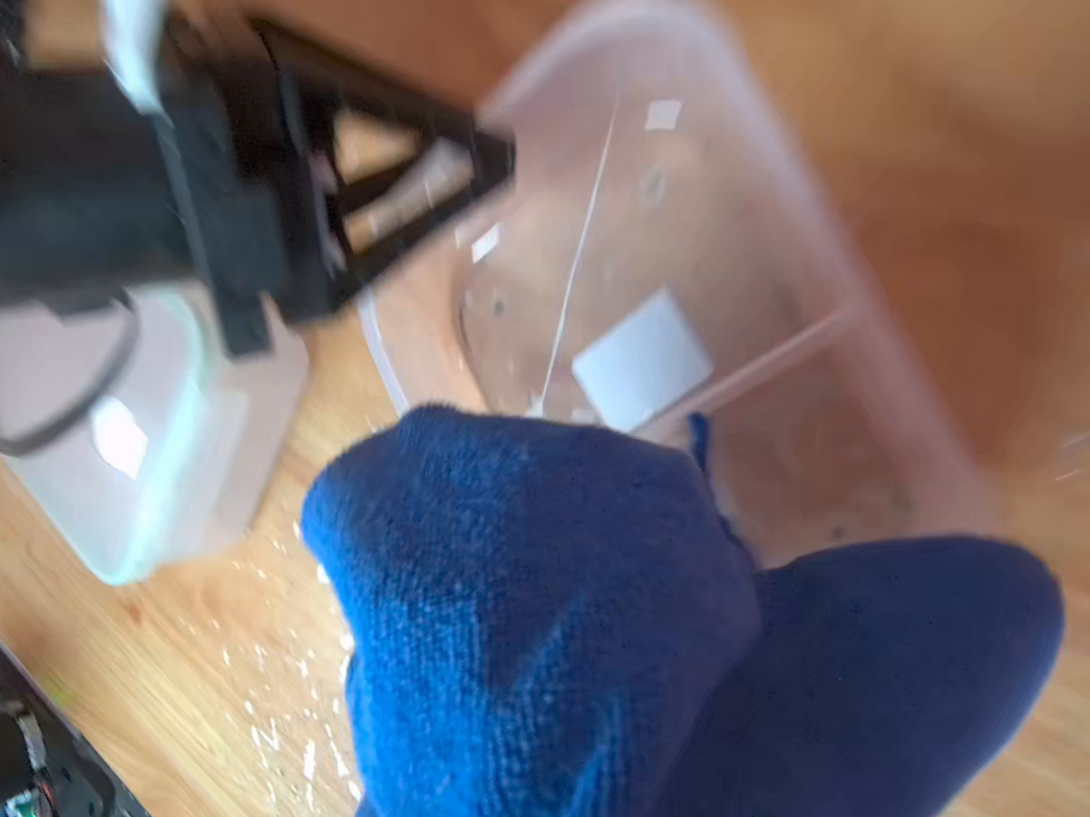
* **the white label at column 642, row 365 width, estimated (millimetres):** 46
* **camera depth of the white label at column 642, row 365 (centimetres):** 23.6
